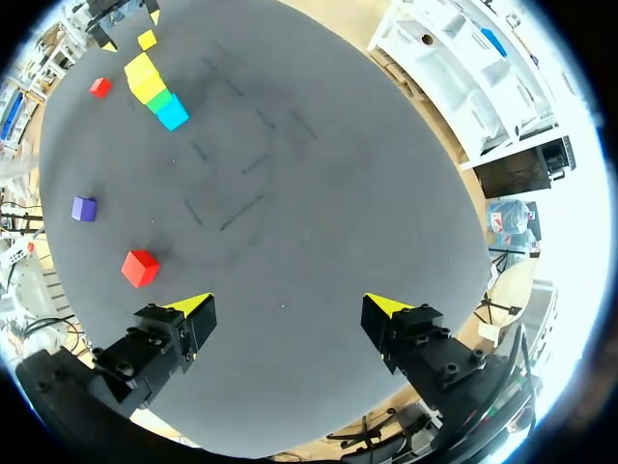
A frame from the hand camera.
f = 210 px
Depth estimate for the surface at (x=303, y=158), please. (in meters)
0.216 m
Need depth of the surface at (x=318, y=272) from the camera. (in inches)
8.5 in
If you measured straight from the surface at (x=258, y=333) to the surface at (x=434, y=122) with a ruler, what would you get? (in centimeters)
152.2 cm
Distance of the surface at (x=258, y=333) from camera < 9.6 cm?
No
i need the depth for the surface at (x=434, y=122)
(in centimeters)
102.7 cm
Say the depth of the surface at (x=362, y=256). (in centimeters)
22.1 cm
